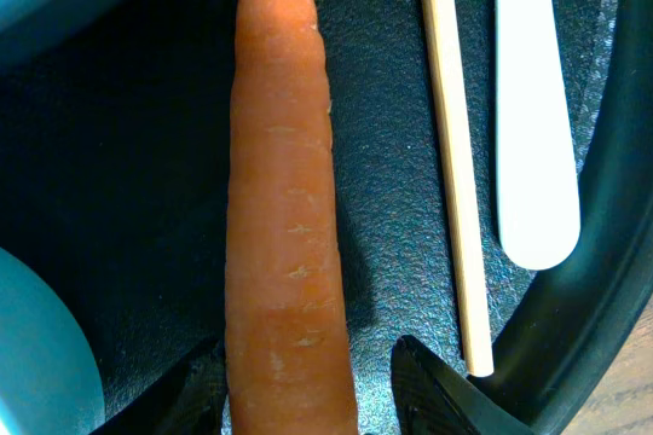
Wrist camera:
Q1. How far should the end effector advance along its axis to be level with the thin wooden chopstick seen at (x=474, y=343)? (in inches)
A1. 0.4 in

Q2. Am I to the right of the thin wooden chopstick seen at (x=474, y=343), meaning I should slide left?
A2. no

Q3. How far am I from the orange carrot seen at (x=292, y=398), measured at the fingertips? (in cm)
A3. 2.3 cm

